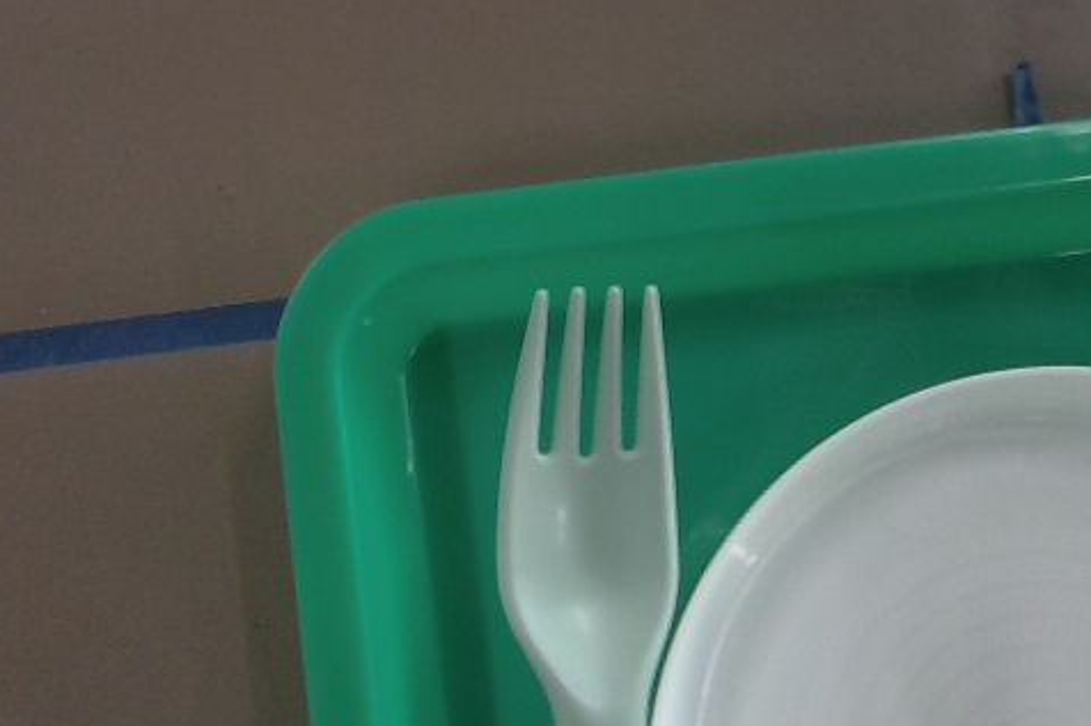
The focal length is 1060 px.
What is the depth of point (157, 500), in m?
0.254
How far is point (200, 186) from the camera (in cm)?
26.0
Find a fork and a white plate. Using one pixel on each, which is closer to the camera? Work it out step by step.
Fork: pixel (590, 525), depth ≈ 16.4 cm
White plate: pixel (963, 642), depth ≈ 24.0 cm
Depths: 16.4 < 24.0
Closer: fork
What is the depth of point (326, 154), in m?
0.261
